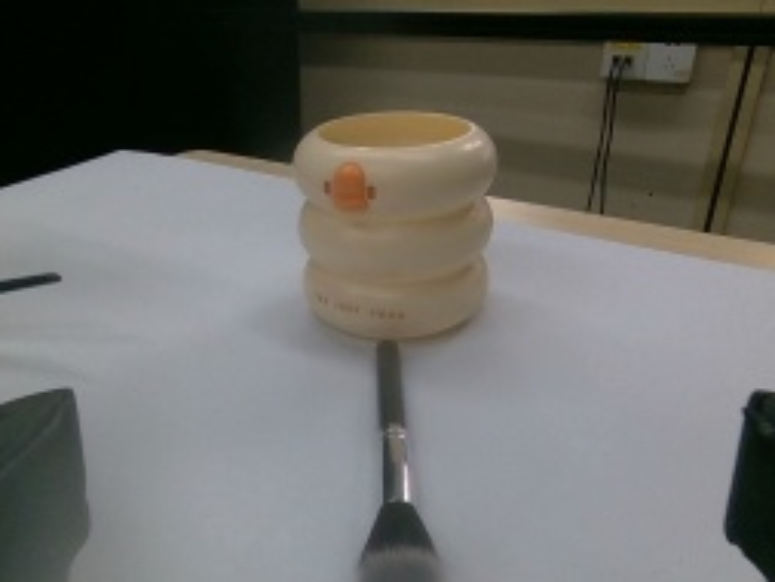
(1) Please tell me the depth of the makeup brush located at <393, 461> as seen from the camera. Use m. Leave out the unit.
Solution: 0.255
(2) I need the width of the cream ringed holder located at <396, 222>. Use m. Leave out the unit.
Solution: 0.096
